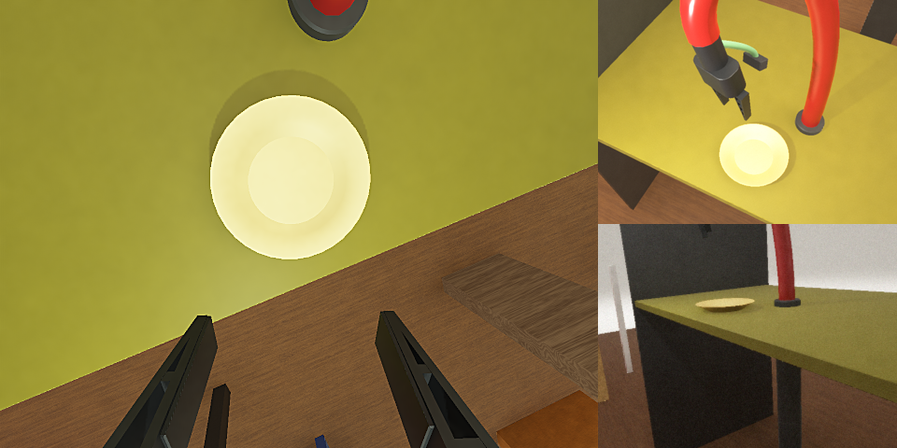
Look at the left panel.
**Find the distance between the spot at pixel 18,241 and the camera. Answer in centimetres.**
29.0 centimetres.

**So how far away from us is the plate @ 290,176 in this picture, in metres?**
0.325 metres.

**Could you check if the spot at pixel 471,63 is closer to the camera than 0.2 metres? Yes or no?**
No.

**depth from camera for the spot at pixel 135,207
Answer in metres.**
0.304 metres.

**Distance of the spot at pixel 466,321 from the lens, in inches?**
66.9 inches.

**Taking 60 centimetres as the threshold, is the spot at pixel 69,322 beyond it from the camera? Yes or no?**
No.

